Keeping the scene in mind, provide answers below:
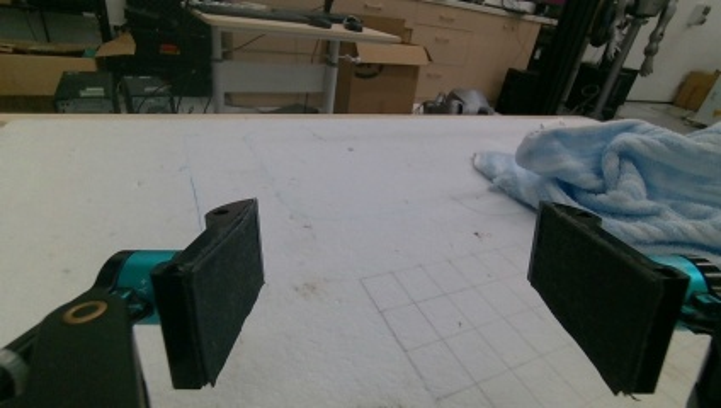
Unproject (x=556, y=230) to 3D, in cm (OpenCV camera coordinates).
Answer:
(4.8, 0.6, 8.9)

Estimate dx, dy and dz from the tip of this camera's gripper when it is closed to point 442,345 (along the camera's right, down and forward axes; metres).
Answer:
(0.027, 0.056, 0.052)

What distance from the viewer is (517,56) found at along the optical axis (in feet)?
10.14

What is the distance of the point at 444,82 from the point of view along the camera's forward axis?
2.93 m

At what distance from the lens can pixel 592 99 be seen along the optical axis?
10.735 feet

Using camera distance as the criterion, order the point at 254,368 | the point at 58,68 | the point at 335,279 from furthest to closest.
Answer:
the point at 58,68
the point at 335,279
the point at 254,368

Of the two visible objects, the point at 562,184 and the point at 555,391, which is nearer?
the point at 555,391

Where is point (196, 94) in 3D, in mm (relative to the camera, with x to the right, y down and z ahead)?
(-1044, -698, 2334)

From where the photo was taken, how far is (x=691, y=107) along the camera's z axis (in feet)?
11.78

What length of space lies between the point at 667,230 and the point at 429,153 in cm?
20.0

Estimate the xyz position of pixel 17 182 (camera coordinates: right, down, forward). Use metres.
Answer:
(-0.216, -0.014, 0.231)

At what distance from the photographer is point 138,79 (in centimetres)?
156.2

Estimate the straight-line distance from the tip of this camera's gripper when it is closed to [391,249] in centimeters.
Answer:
11.4

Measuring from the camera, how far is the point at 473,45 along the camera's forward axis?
287.1 centimetres

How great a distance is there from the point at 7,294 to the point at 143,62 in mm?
2491

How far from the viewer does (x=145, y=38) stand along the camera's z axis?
219.7 centimetres

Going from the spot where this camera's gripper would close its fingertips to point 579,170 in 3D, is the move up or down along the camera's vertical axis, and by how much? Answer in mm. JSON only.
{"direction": "up", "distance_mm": 32}

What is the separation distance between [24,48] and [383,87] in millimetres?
1983

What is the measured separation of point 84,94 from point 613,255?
5.267ft

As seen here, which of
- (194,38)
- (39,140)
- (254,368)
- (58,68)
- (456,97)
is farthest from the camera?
(456,97)

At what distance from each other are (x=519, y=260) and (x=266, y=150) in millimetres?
224

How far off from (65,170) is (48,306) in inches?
5.45

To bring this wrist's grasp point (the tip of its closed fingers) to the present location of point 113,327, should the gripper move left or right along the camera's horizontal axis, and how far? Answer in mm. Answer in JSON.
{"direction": "left", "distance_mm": 47}

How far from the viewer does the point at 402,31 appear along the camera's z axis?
2.43 metres

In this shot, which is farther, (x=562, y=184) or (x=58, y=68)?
(x=58, y=68)

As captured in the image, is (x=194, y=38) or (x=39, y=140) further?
(x=194, y=38)

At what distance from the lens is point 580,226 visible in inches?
3.20
